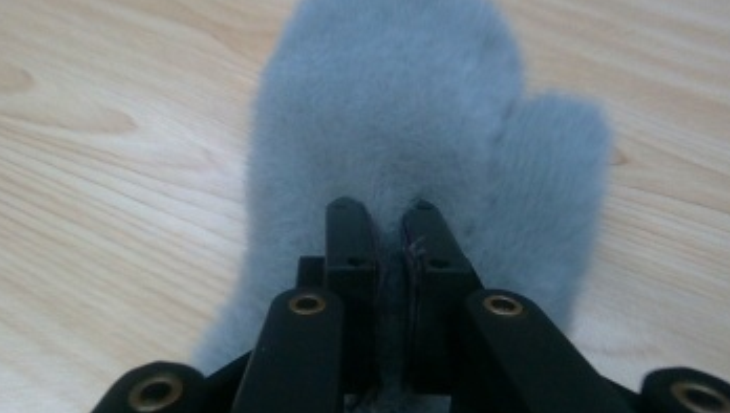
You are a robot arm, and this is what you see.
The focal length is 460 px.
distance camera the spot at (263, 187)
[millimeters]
approx. 138 millimeters
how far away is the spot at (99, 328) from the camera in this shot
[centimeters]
approx. 12.9 centimeters
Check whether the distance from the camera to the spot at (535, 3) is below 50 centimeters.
yes
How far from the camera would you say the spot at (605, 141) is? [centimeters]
approx. 16.4 centimeters
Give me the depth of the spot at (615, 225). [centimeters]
approx. 15.5 centimeters
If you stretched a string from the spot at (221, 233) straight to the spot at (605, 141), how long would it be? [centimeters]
approx. 13.5 centimeters
